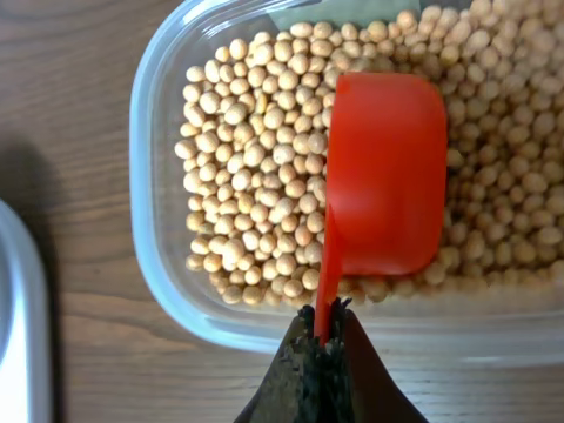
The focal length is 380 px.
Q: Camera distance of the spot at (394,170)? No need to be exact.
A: 10 cm
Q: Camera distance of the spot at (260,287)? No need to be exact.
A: 13 cm
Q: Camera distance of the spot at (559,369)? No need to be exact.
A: 14 cm
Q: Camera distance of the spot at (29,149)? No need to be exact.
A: 27 cm
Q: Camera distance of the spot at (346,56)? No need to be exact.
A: 13 cm
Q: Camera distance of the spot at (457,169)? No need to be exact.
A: 12 cm
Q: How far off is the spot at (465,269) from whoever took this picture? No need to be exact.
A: 11 cm
